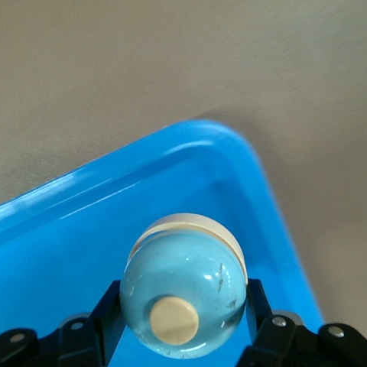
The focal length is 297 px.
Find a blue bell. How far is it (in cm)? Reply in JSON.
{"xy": [185, 294], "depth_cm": 11.6}
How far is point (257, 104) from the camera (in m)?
0.19
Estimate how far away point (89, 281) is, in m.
0.21
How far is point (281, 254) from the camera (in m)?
0.18
